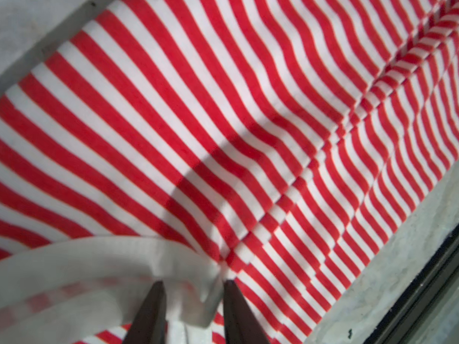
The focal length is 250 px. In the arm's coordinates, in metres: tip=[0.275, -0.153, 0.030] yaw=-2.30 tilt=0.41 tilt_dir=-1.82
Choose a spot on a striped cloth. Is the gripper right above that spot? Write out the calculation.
Striped cloth: at (248, 120)
Where the gripper would land: (195, 286)
Gap right in the image ≈ 0.027 m
Gap up in the image ≈ 0.057 m
Image right, in the arm's axes = (cos(yaw), sin(yaw)) = (cos(-2.30), sin(-2.30)) = (-0.666, -0.746)
Image up, in the arm's axes = (-sin(yaw), cos(yaw)) = (0.746, -0.666)
Move = gap right · image right + gap up · image up = 0.027 · (-0.666, -0.746) + 0.057 · (0.746, -0.666) = (0.025, -0.058) m
Target = tip + move = (0.275, -0.153) + (0.025, -0.058) = (0.300, -0.211) m
Length of the move = √(0.025² + (-0.058)²) = 0.063 m
Lined up (within 0.02 m)? 0.063 ≥ 0.02, so no
